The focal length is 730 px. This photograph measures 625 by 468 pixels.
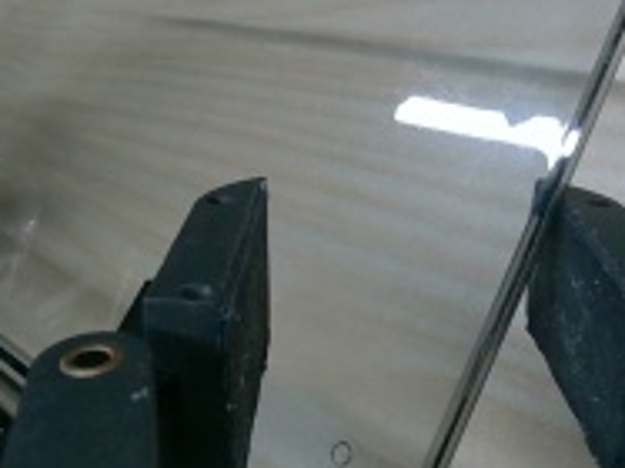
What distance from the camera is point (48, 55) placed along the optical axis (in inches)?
10.72

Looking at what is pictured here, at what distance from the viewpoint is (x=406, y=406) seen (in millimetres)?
140

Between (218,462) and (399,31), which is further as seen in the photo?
(399,31)

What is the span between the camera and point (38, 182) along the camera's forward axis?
0.782 feet

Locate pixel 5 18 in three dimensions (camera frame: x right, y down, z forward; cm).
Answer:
(-13.0, -9.1, 30.7)

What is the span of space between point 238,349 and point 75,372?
1.7cm

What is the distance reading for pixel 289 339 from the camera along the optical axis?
160 millimetres

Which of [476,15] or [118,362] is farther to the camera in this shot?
[476,15]

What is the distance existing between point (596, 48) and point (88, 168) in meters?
0.152

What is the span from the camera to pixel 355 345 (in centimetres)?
15.1

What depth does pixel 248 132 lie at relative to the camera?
0.643 feet

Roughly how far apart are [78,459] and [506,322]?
0.312ft

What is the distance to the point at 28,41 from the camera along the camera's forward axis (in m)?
0.285

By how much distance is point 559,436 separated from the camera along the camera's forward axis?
12.3 cm

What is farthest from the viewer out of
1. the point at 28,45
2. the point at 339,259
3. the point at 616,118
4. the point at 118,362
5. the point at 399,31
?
the point at 28,45

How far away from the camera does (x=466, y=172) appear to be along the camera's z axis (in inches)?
6.11

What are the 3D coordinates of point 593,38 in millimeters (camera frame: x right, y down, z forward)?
(61, -42, 153)

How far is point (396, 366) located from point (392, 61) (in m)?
0.078

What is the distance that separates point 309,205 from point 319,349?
3.6 cm

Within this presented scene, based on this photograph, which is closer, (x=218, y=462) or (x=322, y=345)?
(x=218, y=462)

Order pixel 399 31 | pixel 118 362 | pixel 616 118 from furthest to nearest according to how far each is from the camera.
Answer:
pixel 399 31, pixel 616 118, pixel 118 362

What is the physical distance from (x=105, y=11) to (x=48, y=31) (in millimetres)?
30

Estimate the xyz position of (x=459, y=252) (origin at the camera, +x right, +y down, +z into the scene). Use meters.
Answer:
(0.030, 0.004, 0.147)
